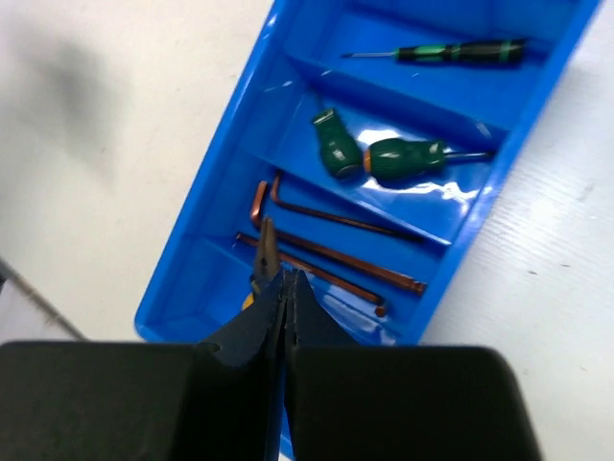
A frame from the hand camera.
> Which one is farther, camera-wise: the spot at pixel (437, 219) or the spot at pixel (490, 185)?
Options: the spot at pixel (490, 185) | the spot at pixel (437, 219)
the spot at pixel (437, 219)
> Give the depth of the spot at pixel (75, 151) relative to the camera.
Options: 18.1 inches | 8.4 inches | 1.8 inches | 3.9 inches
18.1 inches
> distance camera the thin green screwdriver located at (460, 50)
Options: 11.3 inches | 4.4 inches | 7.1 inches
11.3 inches
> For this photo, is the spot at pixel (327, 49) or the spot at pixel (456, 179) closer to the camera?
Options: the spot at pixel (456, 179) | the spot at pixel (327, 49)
the spot at pixel (456, 179)
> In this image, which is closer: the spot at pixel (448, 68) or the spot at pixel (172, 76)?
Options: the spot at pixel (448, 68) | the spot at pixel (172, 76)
the spot at pixel (448, 68)
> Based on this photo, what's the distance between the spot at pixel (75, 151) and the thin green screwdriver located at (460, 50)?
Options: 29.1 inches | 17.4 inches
17.4 inches
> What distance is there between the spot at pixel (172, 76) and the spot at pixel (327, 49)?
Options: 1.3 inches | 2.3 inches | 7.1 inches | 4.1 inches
7.1 inches
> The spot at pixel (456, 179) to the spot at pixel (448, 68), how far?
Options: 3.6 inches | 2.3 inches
3.6 inches
